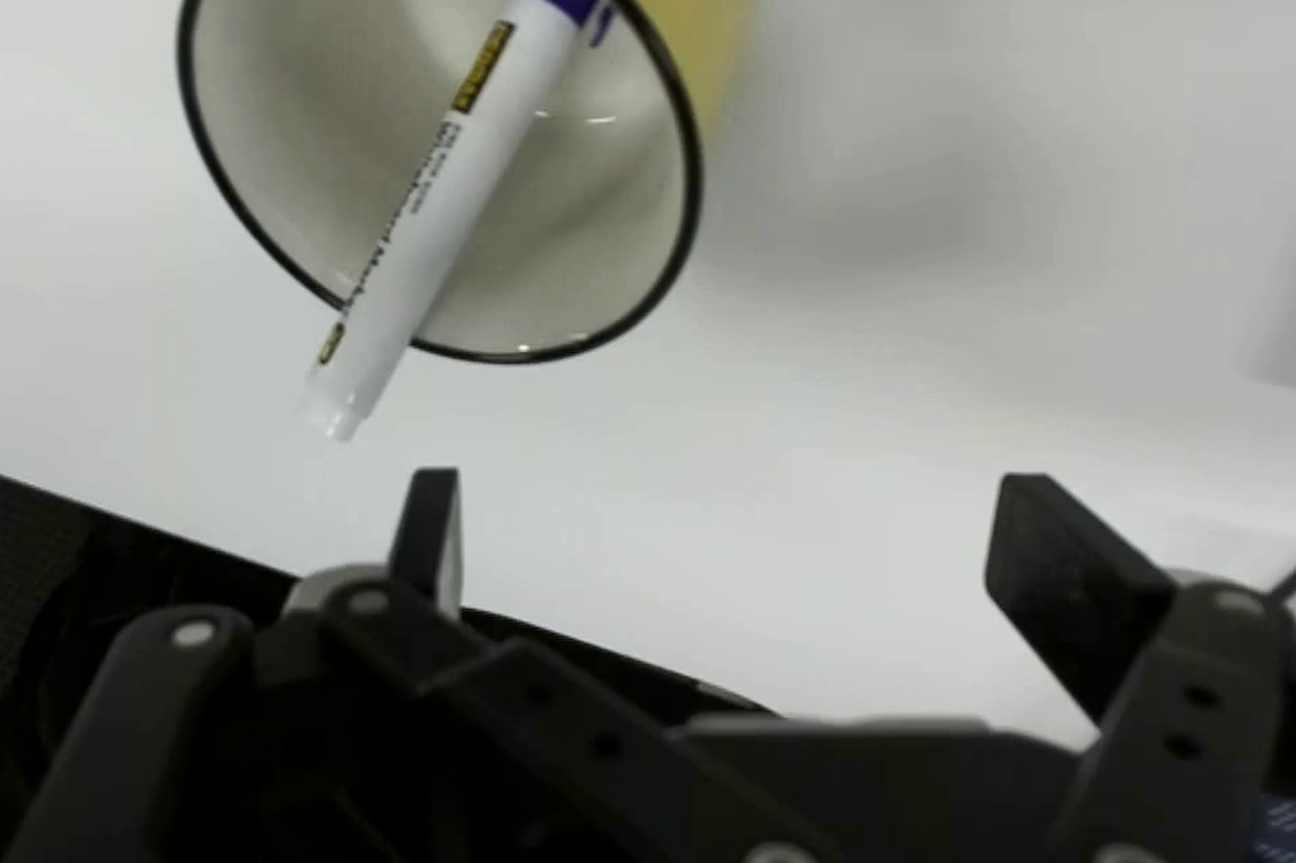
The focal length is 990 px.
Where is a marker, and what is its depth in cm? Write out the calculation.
Position in the image: (524, 53)
Edge pixels: (415, 179), (479, 214)
Apparent size = √((479 − 415)² + (214 − 179)²) = 73 px
Actual size ≈ 1.2 cm
Depth = focal length × actual size ÷ apparent size = 990 × 1.2 ÷ 73 = 16.3 cm
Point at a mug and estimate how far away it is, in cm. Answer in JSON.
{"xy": [328, 147], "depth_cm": 20.3}
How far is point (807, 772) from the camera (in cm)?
9.1
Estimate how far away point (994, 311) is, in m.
0.262
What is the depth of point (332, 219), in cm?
20.7
